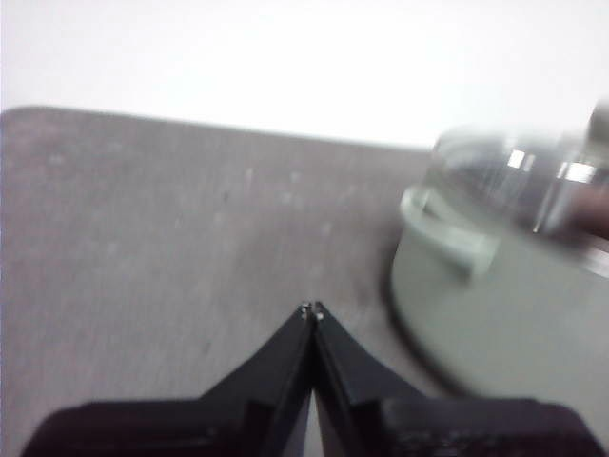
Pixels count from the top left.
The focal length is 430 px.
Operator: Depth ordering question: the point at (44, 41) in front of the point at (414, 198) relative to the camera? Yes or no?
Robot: no
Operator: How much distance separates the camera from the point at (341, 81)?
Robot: 75.6 cm
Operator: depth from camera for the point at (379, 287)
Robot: 41.4 cm
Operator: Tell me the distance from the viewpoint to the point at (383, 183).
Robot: 65.9 cm
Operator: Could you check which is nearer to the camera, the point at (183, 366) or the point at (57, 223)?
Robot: the point at (183, 366)
